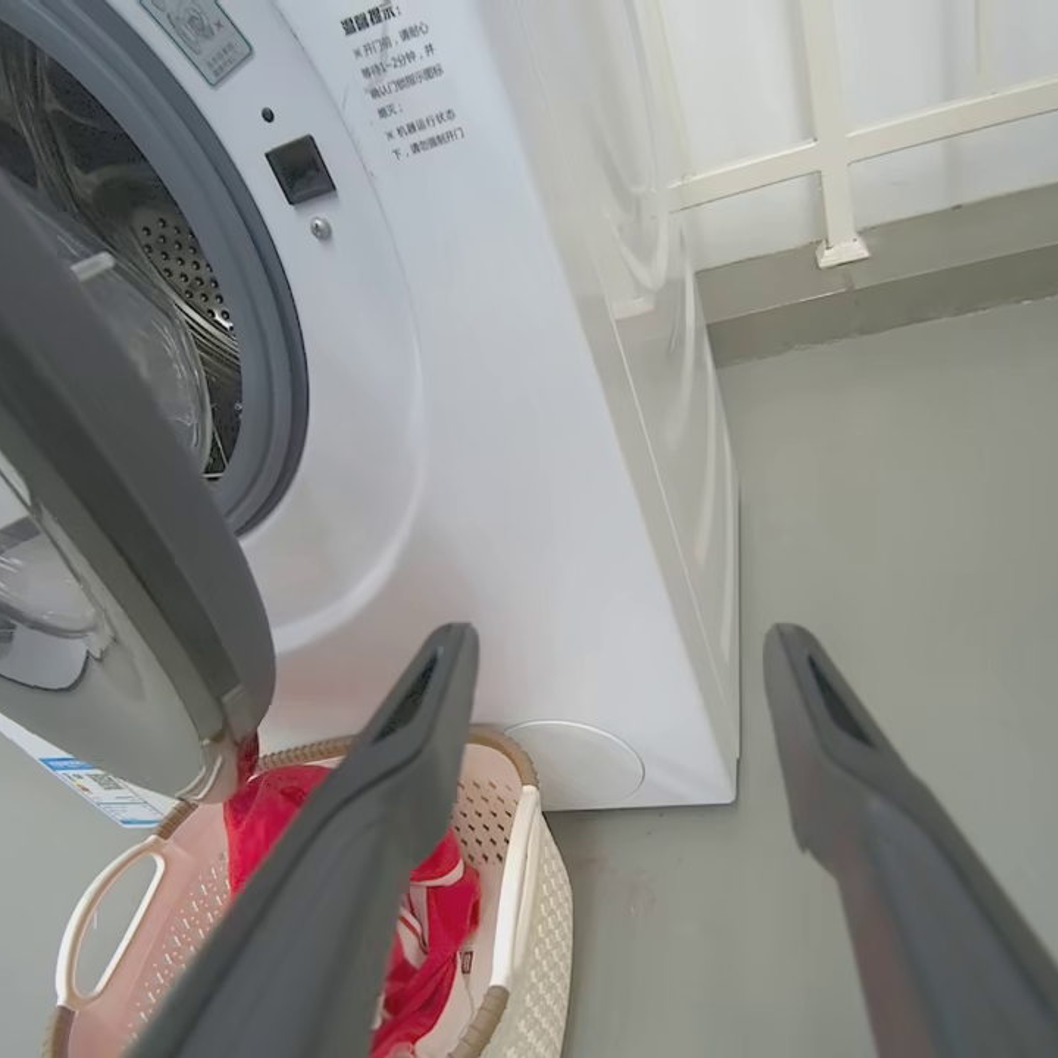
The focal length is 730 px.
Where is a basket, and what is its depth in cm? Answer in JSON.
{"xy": [522, 979], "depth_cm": 37.6}
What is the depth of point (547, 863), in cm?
44.3
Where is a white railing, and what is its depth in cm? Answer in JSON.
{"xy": [842, 144], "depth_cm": 107.8}
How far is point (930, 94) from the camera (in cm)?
107.1
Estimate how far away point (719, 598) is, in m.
0.590
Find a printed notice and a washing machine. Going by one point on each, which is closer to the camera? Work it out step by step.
Printed notice: at (398, 60), depth: about 25.8 cm
Washing machine: at (372, 343), depth: about 35.1 cm
Compare the depths: 25.8 < 35.1
Answer: printed notice
